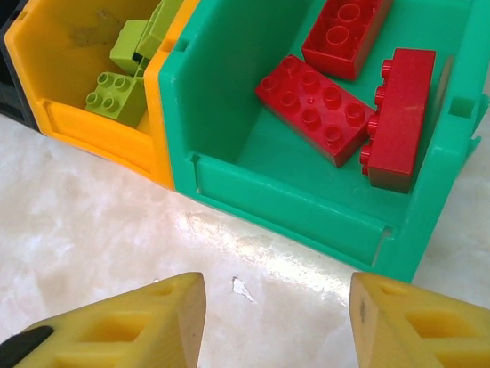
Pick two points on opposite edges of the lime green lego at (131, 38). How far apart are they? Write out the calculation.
Physical size ≈ 3.4 cm
Endpoints: (121, 67), (138, 21)
Size in pixels = sqrt((138 - 121)^2 + (67 - 21)^2) = 49 px
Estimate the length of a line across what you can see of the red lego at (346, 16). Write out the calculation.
Physical size ≈ 3.5 cm
Endpoints: (324, 5), (378, 32)
Size in pixels = sqrt((378 - 324)^2 + (32 - 5)^2) = 60 px
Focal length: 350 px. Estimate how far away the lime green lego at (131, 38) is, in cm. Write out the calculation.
Depth = focal length * physical size / size in pixels = 350 * 3.4 / 49 = 24.3 cm
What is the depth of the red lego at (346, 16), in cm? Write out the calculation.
Depth = focal length * physical size / size in pixels = 350 * 3.5 / 60 = 20.4 cm
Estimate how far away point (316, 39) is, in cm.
20.0
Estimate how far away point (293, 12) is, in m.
0.216
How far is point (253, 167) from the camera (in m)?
0.206
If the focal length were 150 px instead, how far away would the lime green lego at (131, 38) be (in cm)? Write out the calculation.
Depth = focal length * physical size / size in pixels = 150 * 3.4 / 49 = 10.4 cm
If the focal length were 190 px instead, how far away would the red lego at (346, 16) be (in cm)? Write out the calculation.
Depth = focal length * physical size / size in pixels = 190 * 3.5 / 60 = 11.1 cm
